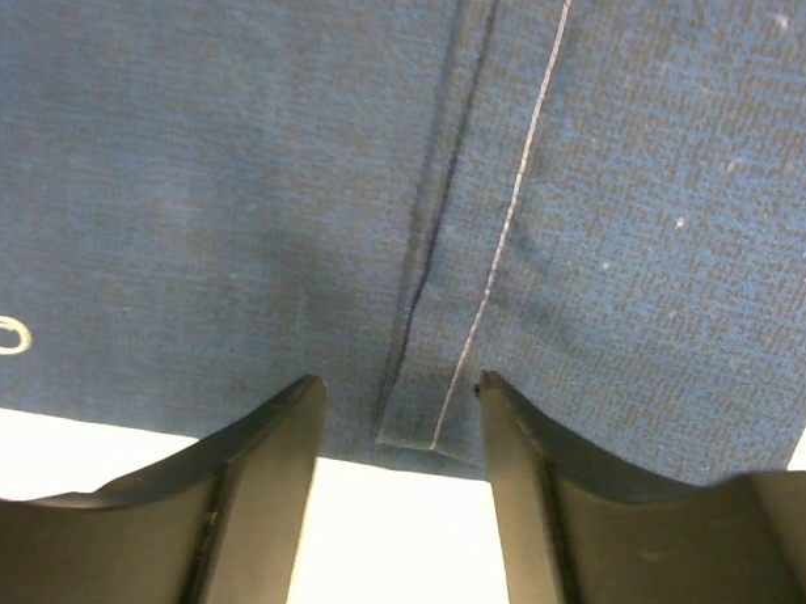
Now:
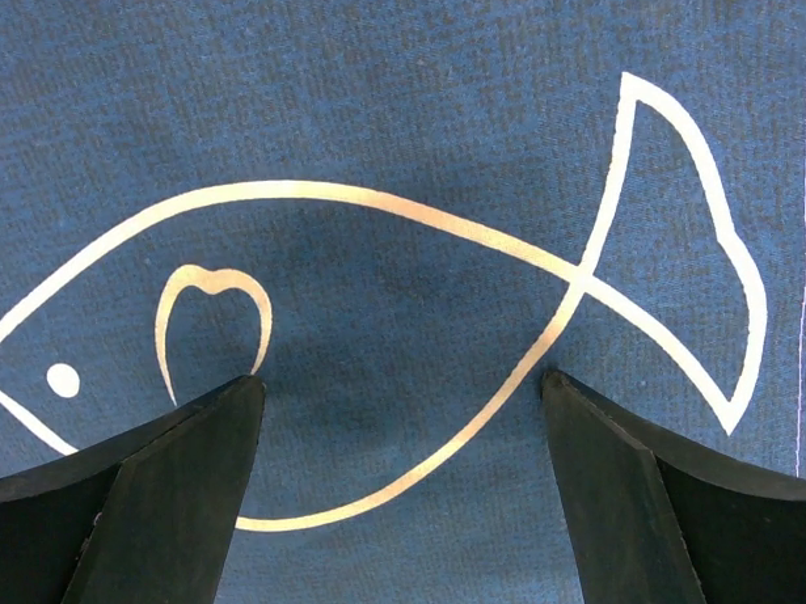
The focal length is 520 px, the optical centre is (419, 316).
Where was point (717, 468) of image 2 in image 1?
on the gripper
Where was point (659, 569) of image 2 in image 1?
on the gripper
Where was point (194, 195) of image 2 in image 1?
out of view
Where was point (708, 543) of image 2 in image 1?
on the gripper
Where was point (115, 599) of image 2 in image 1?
on the gripper
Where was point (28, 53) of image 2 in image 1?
out of view
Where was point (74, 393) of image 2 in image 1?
out of view
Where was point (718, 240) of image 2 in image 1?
out of view
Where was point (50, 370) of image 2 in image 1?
out of view
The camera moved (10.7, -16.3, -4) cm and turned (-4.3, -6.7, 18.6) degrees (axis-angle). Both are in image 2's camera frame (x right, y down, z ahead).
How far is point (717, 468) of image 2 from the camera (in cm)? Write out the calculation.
Same point in image 1: it moves with the camera, so can't triangulate
Depth ≈ 7.7 cm
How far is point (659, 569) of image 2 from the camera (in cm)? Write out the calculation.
Same point in image 1: it moves with the camera, so can't triangulate
Depth ≈ 7.7 cm
